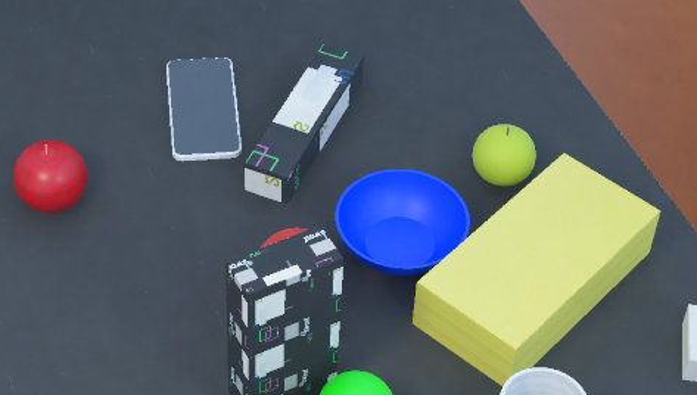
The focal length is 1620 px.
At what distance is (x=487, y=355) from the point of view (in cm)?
140.5

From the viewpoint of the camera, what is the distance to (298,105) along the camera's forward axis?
159.1cm

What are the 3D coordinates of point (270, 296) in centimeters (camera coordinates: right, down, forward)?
(-6.1, 7.8, 126.6)

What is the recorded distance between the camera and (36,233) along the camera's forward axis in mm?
1514

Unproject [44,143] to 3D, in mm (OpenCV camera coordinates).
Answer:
(-285, -51, 1508)

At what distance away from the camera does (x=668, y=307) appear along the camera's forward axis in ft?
4.873

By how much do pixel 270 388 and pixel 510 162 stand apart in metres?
0.346

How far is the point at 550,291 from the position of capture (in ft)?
4.642

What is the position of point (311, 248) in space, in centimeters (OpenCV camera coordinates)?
(-2.9, 4.0, 128.4)

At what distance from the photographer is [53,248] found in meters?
1.502

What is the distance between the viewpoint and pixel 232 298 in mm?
1291

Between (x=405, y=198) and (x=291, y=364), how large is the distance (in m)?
0.261

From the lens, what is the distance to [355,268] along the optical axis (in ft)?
4.924

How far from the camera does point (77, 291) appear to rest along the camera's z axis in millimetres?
1469
